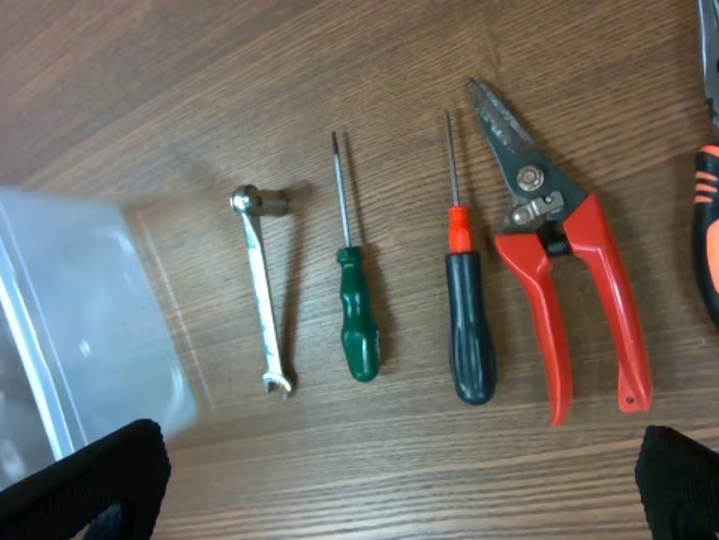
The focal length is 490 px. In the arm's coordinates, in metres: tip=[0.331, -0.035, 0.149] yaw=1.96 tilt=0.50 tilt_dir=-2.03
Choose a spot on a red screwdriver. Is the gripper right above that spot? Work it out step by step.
Red screwdriver: at (471, 351)
Going straight down, the gripper lands at: (510, 320)
Gap right in the image ≈ -0.016 m
Gap up in the image ≈ -0.014 m
Image right, in the arm's axes = (cos(yaw), sin(yaw)) = (cos(1.96), sin(1.96)) = (-0.379, 0.925)
Image up, in the arm's axes = (-sin(yaw), cos(yaw)) = (-0.925, -0.379)
Move = gap right × image right + gap up × image up = -0.016 × (-0.379, 0.925) + (-0.014) × (-0.925, -0.379) = (0.019, -0.009) m
Goal = tip + move = (0.331, -0.035) + (0.019, -0.009) = (0.350, -0.044) m
Distance to move = √(0.019² + (-0.009)²) = 0.021 m
Lined up (within 0.02 m)? 0.021 ≥ 0.02, so no
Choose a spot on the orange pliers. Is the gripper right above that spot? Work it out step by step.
Orange pliers: at (553, 224)
Going straight down, the gripper lands at: (510, 320)
Gap right in the image ≈ 0.021 m
Gap up in the image ≈ 0.048 m
Image right, in the arm's axes = (cos(yaw), sin(yaw)) = (cos(1.96), sin(1.96)) = (-0.379, 0.925)
Image up, in the arm's axes = (-sin(yaw), cos(yaw)) = (-0.925, -0.379)
Move = gap right × image right + gap up × image up = 0.021 × (-0.379, 0.925) + 0.048 × (-0.925, -0.379) = (-0.052, 0.001) m
Goal = tip + move = (0.331, -0.035) + (-0.052, 0.001) = (0.279, -0.034) m
Distance to move = √((-0.052)² + 0.001²) = 0.052 m
Lined up (within 0.02 m)? 0.052 ≥ 0.02, so no
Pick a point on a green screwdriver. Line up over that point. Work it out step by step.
Green screwdriver: at (361, 332)
Going straight down, the gripper lands at: (510, 320)
Gap right in the image ≈ -0.075 m
Gap up in the image ≈ -0.009 m
Image right, in the arm's axes = (cos(yaw), sin(yaw)) = (cos(1.96), sin(1.96)) = (-0.379, 0.925)
Image up, in the arm's axes = (-sin(yaw), cos(yaw)) = (-0.925, -0.379)
Move = gap right × image right + gap up × image up = -0.075 × (-0.379, 0.925) + (-0.009) × (-0.925, -0.379) = (0.037, -0.066) m
Goal = tip + move = (0.331, -0.035) + (0.037, -0.066) = (0.368, -0.101) m
Distance to move = √(0.037² + (-0.066)²) = 0.076 m
Lined up already (within 0.02 m)? 0.076 ≥ 0.02, so no
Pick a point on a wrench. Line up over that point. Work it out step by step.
Wrench: at (253, 203)
Going straight down, the gripper lands at: (510, 320)
Gap right in the image ≈ -0.134 m
Gap up in the image ≈ 0.059 m
Image right, in the arm's axes = (cos(yaw), sin(yaw)) = (cos(1.96), sin(1.96)) = (-0.379, 0.925)
Image up, in the arm's axes = (-sin(yaw), cos(yaw)) = (-0.925, -0.379)
Move = gap right × image right + gap up × image up = -0.134 × (-0.379, 0.925) + 0.059 × (-0.925, -0.379) = (-0.004, -0.146) m
Goal = tip + move = (0.331, -0.035) + (-0.004, -0.146) = (0.327, -0.181) m
Distance to move = √((-0.004)² + (-0.146)²) = 0.146 m
Lined up already (within 0.02 m)? 0.146 ≥ 0.02, so no
